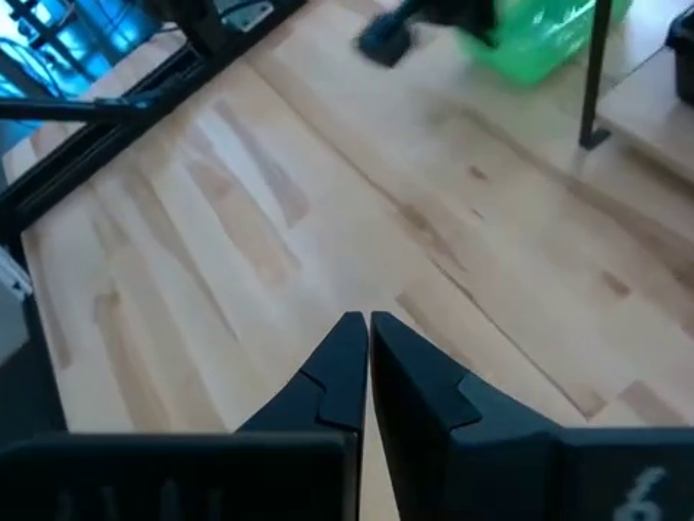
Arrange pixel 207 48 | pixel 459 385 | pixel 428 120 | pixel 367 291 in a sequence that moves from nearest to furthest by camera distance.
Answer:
pixel 459 385 → pixel 367 291 → pixel 428 120 → pixel 207 48

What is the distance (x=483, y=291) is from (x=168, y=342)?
0.307 meters

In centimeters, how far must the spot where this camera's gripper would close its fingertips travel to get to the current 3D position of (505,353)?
27.2

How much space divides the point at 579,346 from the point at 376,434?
0.161 meters

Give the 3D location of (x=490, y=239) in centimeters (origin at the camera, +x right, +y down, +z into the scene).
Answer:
(12.0, -1.7, 39.7)

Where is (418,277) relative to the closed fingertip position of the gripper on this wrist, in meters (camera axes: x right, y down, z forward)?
(0.053, -0.005, 0.295)

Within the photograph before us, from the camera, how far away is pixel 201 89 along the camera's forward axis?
0.648 m

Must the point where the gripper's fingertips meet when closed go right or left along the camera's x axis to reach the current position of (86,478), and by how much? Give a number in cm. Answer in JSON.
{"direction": "left", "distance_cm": 2.8}

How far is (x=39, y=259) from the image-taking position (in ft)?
1.984

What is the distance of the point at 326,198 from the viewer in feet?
1.573

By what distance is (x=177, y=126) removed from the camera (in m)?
0.627

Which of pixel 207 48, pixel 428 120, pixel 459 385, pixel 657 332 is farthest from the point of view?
pixel 207 48

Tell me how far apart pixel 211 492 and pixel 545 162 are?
1.408 ft

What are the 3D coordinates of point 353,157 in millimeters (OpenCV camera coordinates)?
(7, -107, 492)

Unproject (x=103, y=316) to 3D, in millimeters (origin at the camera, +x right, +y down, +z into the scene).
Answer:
(-272, 62, 517)

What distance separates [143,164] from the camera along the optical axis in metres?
0.617

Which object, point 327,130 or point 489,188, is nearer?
point 489,188

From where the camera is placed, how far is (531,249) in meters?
0.381

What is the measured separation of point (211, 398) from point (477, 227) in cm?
27.9

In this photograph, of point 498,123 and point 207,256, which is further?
point 207,256

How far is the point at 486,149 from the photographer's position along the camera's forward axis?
17.26 inches

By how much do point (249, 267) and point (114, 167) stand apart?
0.999 feet

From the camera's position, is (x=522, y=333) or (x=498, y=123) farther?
(x=498, y=123)

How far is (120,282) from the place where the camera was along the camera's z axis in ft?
1.742

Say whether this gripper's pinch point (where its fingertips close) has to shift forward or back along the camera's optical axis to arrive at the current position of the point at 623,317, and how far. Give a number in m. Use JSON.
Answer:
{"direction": "forward", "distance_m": 0.228}

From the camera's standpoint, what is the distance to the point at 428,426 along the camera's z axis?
0.068 m

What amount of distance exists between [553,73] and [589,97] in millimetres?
115
